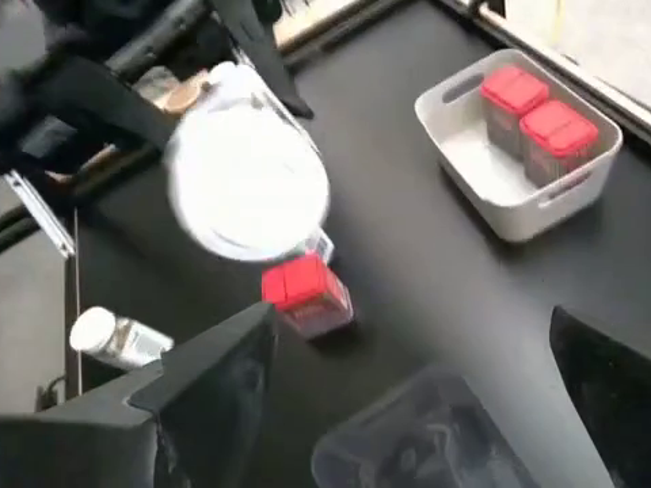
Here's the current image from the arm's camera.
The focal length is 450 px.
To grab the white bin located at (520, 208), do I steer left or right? right
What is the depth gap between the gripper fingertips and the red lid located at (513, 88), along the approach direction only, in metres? The red lid located at (513, 88) is 0.417 metres ahead.
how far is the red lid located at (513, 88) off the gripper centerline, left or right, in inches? About 5.6 inches to the right, I think.
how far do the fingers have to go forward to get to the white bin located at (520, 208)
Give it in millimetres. The white bin located at (520, 208) is 306 millimetres ahead.
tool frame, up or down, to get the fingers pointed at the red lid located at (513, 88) In the tool frame, the vertical direction toward the red lid located at (513, 88) is up.
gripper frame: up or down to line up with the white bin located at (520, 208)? For pointing at the white bin located at (520, 208), the required vertical shift in the gripper's own frame is down.
